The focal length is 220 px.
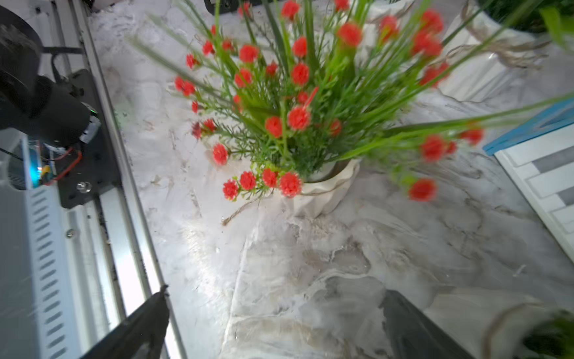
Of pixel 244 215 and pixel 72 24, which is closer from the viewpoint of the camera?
pixel 244 215

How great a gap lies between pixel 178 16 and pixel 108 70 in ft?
0.451

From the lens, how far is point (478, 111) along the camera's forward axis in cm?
27.2

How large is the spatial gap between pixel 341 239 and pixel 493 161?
0.186 meters

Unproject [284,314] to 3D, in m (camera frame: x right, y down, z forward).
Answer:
(-0.003, 0.119, 0.210)

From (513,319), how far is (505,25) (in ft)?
0.724

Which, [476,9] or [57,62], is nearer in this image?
[476,9]

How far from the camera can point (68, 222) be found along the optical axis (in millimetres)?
244

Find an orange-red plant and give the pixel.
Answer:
(290, 94)

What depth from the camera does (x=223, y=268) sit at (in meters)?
0.225

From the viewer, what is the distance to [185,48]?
32.8 cm

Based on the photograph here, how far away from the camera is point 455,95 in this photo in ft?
0.904

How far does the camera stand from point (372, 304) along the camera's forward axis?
0.210 meters

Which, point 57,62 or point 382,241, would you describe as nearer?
point 382,241

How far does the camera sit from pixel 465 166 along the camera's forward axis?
0.250m

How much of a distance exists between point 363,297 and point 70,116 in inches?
14.53

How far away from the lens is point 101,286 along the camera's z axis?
0.223 meters

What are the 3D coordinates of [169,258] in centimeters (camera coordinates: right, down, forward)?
(-12.5, 7.8, 23.0)
